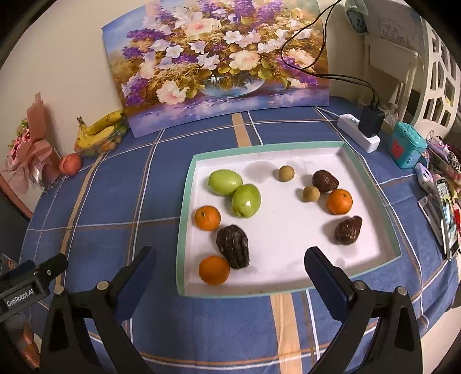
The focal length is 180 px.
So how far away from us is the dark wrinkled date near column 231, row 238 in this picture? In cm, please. 20.2 cm.
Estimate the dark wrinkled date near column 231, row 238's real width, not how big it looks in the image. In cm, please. 3.3 cm.
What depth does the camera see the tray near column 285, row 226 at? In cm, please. 23.0 cm.
